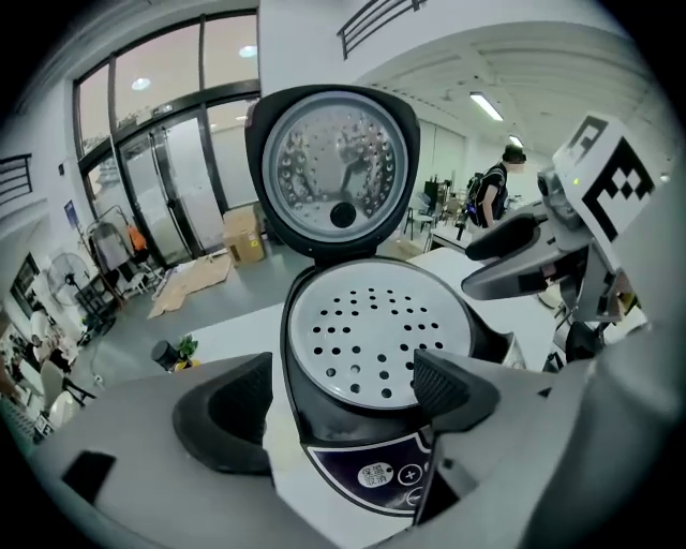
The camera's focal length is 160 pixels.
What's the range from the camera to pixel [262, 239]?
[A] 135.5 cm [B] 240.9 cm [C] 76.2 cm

[B] 240.9 cm

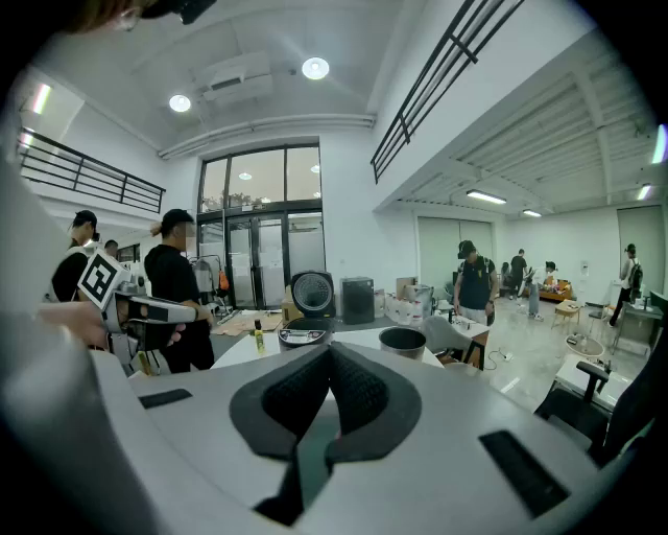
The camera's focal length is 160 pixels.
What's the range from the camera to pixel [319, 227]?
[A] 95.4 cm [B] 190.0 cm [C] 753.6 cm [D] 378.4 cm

[D] 378.4 cm

